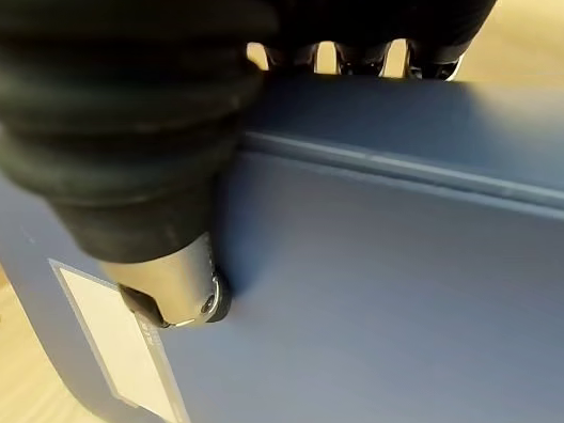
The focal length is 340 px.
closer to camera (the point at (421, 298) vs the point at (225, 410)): The point at (421, 298)
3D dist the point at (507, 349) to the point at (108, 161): 8.7 centimetres
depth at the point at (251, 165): 7.4 centimetres
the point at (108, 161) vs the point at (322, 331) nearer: The point at (108, 161)
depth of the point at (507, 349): 7.1 centimetres
